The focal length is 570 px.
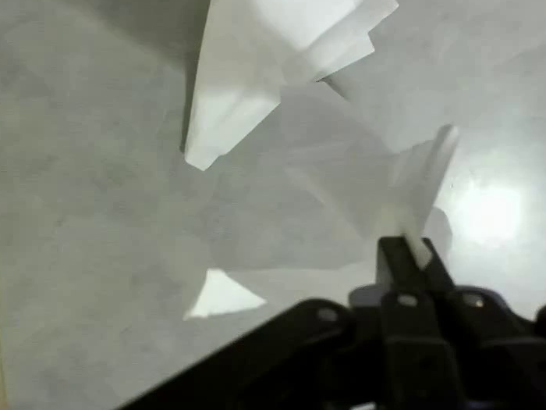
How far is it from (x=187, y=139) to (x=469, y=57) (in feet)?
0.809

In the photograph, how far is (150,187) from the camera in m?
0.524

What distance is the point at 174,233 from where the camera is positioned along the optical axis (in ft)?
1.766

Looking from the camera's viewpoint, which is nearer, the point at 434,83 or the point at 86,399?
the point at 434,83

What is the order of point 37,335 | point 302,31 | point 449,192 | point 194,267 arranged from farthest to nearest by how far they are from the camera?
point 37,335 > point 194,267 > point 449,192 > point 302,31

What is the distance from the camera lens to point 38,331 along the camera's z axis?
1.925 ft

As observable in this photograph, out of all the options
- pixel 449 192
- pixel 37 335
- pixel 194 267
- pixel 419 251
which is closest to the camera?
pixel 419 251

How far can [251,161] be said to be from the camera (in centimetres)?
50.7

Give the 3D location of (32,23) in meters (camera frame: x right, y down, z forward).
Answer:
(-0.194, -0.148, 0.479)

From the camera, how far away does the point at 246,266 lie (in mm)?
544

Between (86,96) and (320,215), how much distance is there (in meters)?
0.226

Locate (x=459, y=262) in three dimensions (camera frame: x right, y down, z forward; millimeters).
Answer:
(174, 54, 523)

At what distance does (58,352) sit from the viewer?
0.594m

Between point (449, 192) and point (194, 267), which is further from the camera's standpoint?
point (194, 267)

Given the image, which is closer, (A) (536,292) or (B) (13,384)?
(A) (536,292)

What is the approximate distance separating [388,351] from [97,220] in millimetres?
477

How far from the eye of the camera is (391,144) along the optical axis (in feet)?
1.608

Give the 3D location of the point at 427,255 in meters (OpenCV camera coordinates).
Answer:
(0.041, 0.013, 0.150)

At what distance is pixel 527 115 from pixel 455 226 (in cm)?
11.4

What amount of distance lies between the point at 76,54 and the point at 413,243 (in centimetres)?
40.7

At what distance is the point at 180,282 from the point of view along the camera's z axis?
0.556 m

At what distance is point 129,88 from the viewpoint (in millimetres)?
493

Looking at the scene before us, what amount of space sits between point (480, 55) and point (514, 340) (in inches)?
15.87
